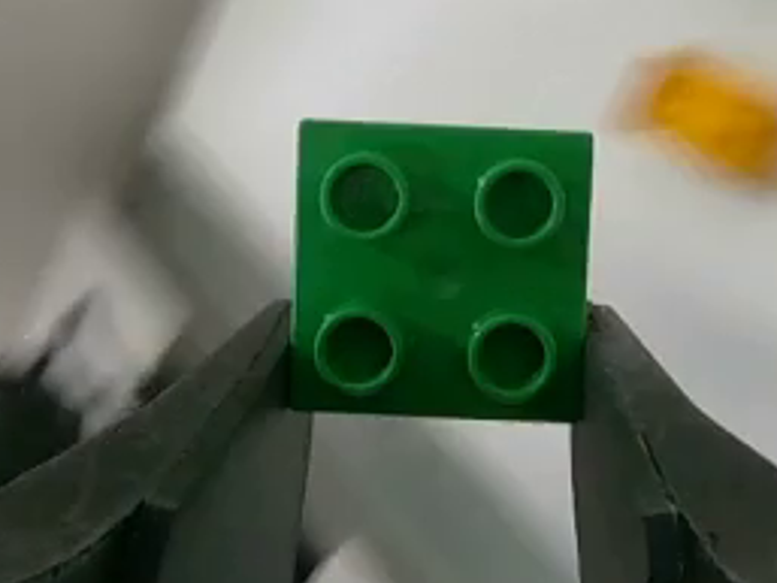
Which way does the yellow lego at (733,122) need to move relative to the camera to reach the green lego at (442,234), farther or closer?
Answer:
Closer
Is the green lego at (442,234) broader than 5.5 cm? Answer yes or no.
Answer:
No
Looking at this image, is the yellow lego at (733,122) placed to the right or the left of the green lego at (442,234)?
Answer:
Right
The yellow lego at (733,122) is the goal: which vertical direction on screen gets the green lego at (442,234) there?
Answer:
Up
